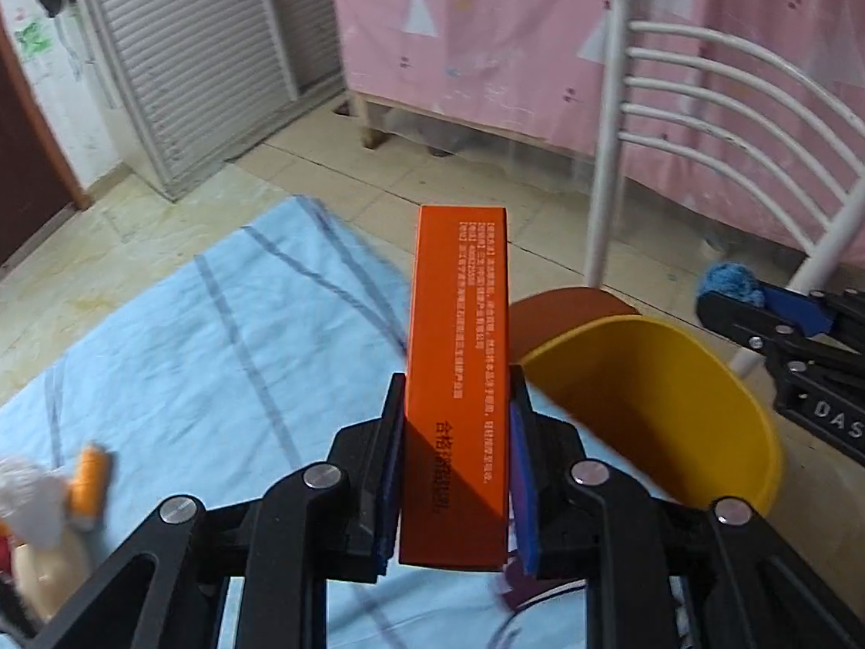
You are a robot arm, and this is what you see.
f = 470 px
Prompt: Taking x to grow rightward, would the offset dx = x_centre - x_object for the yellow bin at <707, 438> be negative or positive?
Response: negative

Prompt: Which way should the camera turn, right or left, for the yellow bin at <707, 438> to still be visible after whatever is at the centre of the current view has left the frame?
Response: right

